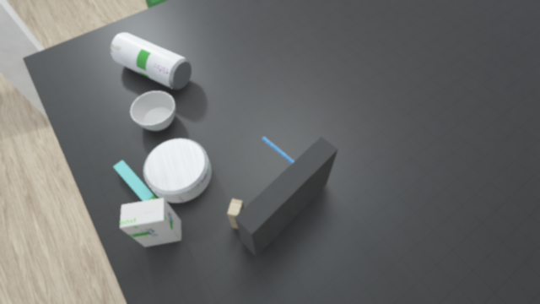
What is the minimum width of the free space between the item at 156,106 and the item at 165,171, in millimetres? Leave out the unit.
38
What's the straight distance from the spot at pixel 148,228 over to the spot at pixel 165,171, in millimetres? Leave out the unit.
87
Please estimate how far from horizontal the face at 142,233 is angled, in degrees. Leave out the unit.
90
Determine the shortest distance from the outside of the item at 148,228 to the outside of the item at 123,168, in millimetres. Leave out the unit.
10
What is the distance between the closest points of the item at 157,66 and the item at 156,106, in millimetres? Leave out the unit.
19
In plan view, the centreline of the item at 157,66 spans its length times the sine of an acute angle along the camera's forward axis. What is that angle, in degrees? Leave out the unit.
30
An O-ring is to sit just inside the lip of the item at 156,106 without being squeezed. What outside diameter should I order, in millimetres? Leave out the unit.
63
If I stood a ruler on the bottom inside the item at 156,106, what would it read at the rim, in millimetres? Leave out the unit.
27
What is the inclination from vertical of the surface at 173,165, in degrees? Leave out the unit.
90
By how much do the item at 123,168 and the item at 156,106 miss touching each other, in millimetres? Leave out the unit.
57
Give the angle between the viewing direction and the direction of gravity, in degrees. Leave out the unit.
31
